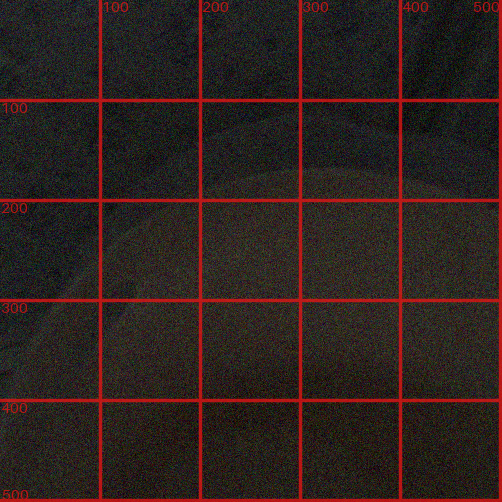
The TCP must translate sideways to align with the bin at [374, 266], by 0.08 m to the right.
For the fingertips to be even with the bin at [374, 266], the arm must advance 0.21 m.
